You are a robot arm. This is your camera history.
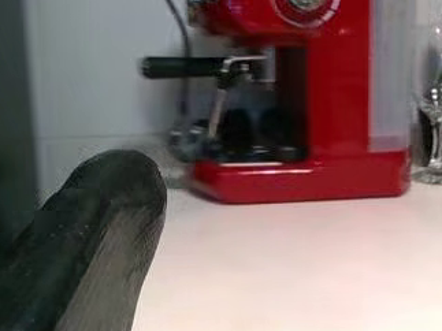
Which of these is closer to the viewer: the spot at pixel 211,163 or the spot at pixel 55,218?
the spot at pixel 55,218
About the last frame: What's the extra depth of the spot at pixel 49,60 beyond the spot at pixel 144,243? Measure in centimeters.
71.1 centimeters
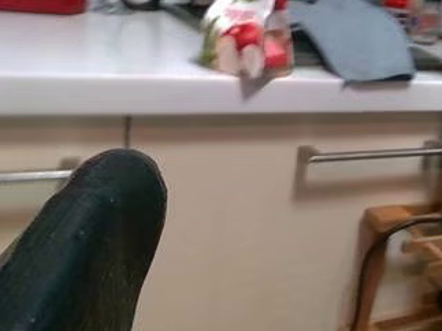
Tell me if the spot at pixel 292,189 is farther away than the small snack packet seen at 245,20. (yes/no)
yes
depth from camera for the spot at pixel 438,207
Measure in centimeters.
72.2 centimeters
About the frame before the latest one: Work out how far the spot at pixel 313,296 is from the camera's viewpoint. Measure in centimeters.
37.8 centimeters
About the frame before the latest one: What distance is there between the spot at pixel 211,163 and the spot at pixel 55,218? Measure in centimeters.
55.5 centimeters
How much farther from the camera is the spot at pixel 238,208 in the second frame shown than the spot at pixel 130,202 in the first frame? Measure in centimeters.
52.3 centimeters
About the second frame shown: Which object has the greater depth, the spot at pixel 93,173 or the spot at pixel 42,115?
the spot at pixel 42,115
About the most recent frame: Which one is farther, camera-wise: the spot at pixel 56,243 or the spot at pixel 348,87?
the spot at pixel 348,87
